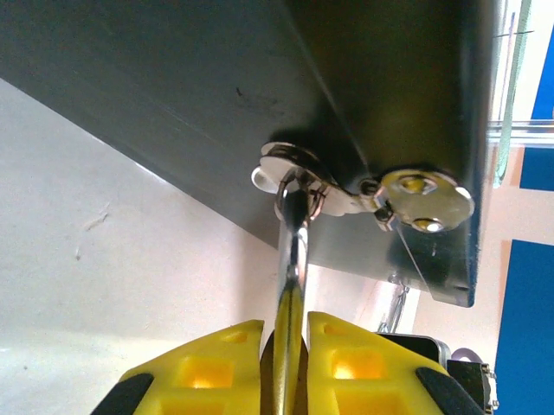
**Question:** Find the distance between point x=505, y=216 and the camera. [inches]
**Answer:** about 25.9 in

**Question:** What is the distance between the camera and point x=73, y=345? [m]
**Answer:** about 0.088 m

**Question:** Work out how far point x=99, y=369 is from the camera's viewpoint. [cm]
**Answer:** about 9.6 cm

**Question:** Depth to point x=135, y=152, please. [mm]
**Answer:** about 89 mm

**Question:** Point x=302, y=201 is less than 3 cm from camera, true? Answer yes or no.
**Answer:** no

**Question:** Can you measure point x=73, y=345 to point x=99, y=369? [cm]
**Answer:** about 1.3 cm

